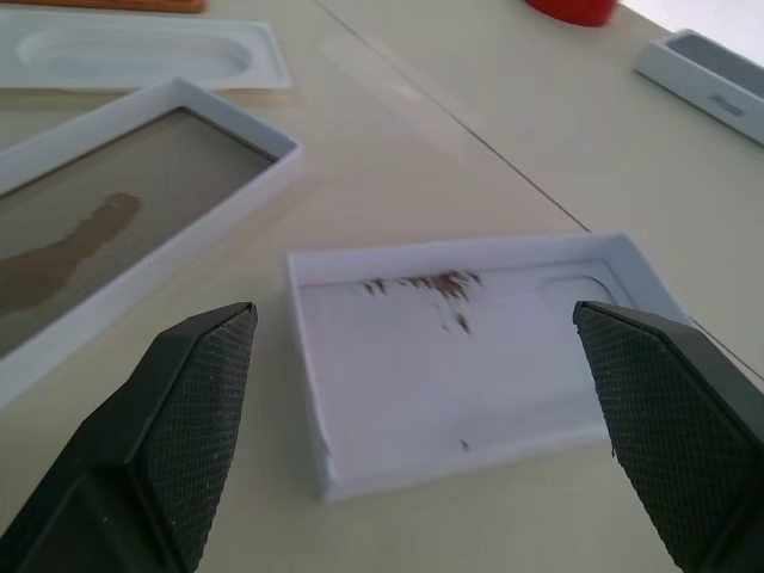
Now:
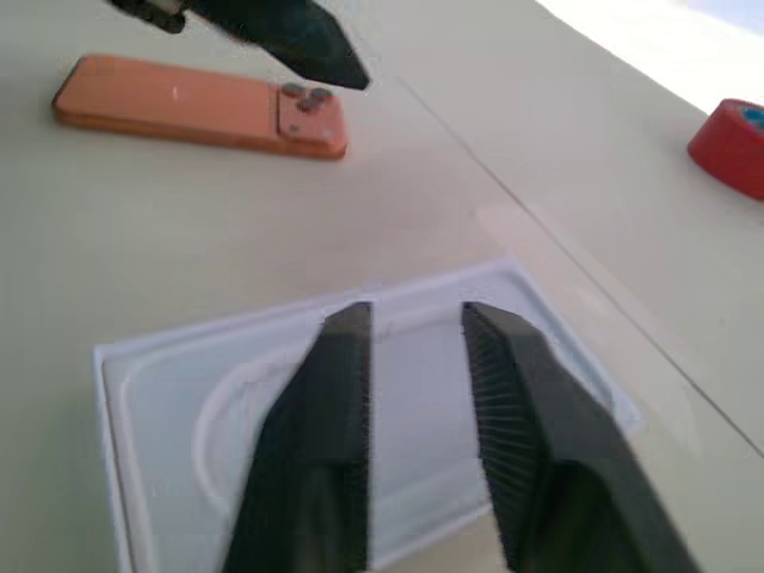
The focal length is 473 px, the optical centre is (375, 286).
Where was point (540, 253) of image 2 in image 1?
[367, 65]
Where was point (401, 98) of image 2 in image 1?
out of view
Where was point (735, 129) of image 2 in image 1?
out of view
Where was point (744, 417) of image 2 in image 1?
[506, 149]
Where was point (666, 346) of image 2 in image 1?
[458, 114]
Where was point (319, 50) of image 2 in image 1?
out of view
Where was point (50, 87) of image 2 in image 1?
out of view
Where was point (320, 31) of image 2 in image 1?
out of view
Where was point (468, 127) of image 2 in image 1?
out of view
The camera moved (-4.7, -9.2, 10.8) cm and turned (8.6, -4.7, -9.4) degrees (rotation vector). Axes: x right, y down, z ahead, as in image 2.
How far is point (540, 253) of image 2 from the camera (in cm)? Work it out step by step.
Match in image 1: (367, 65)
Lens distortion: small
Corrected for the turn = (367, 65) rotated by (-8.6, 4.7, 9.4) degrees = (434, 150)
Parallax in x = 434 - 540 = -106 px
Pixels from centre = 434 - 375 = 59 px
Depth = (focal length * move right - pixels from centre * move ahead) / parallax = (473 * (-4.7) - 59 * 10.8) / (-106) = (-2223.1 - 637.2) / (-106) = -2860.3 / (-106) = 27.0 cm
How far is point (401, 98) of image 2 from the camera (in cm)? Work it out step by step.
Match in image 1: out of view, so can't triangulate
Depth ≈ 36.4 cm
